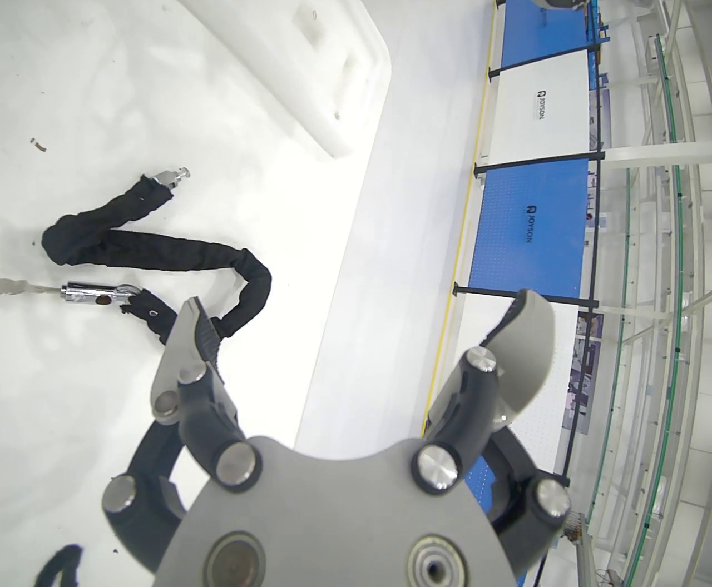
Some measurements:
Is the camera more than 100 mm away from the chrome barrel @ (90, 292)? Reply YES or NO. YES
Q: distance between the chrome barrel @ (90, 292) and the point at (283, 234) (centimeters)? 22.2 cm
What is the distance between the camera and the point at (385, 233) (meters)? 1.715 m
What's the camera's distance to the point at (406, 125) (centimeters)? 180.6 cm
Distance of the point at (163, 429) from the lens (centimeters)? 7.9 cm
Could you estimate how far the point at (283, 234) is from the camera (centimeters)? 38.6 cm
